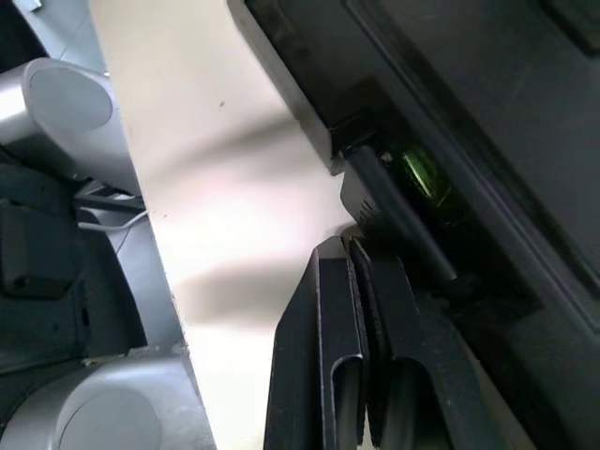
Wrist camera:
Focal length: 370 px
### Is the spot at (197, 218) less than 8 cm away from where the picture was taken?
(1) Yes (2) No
2

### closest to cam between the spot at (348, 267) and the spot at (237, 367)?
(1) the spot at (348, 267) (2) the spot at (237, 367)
1

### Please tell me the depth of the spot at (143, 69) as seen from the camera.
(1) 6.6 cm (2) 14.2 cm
2

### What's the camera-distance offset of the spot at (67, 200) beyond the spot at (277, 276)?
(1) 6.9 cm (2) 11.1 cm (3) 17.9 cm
3

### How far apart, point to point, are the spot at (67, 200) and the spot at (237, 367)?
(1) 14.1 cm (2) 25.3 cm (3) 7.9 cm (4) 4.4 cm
2

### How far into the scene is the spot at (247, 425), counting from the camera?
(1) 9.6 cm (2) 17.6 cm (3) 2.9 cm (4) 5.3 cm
1

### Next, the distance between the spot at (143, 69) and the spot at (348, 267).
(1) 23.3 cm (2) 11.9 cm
2

